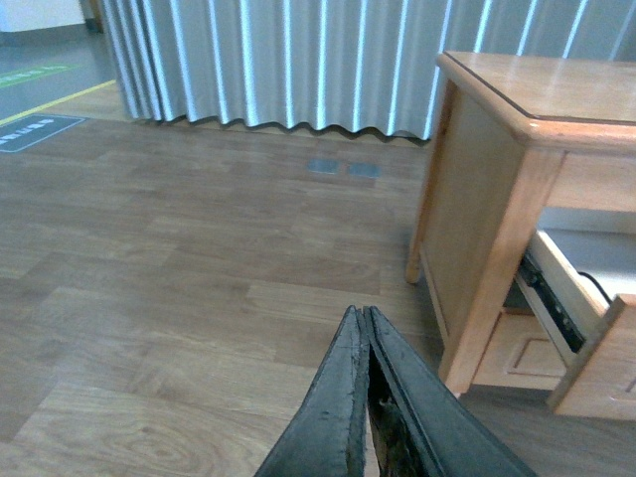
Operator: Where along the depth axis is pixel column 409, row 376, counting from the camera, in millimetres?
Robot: 72 millimetres
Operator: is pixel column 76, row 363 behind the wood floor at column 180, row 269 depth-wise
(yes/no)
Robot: no
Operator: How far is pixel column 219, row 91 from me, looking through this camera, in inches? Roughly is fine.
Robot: 77 inches
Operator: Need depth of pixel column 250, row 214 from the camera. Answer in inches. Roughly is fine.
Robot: 52 inches
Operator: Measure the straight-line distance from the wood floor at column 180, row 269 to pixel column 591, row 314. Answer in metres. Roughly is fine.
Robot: 0.92 metres
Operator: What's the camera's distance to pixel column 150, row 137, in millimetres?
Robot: 1947 millimetres
